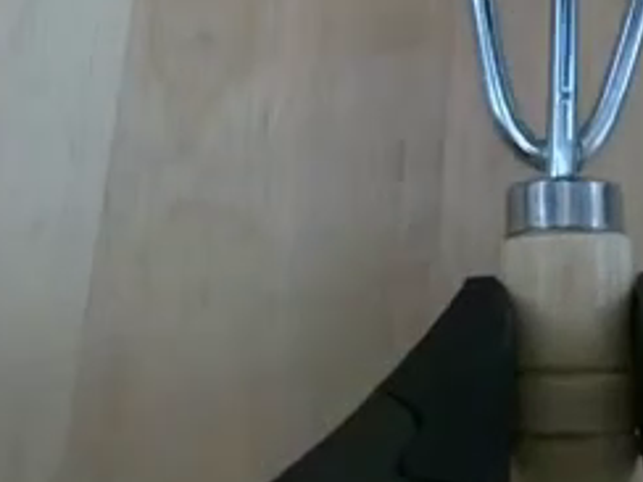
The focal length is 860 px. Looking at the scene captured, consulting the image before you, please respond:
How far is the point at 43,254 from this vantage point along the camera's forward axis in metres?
0.129

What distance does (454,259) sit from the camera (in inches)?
4.86

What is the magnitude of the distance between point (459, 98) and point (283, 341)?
1.70 inches

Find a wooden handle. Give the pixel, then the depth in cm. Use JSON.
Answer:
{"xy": [570, 309], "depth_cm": 9.4}

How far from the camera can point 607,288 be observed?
9.4 cm

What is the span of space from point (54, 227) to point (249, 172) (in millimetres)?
28

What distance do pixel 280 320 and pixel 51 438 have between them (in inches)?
1.35

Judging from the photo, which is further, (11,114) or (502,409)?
(11,114)

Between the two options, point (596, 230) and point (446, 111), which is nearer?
point (596, 230)

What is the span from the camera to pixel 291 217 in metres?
0.126

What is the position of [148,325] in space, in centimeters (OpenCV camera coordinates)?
(-2.3, 1.1, 12.7)

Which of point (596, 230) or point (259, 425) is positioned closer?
point (596, 230)

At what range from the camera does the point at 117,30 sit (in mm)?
130

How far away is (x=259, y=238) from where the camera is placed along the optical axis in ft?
0.414

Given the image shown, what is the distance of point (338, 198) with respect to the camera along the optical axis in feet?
0.411

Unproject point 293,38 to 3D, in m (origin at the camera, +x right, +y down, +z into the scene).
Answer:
(-0.004, -0.030, 0.128)

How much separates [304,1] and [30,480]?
0.251ft

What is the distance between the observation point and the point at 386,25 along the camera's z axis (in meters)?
0.126
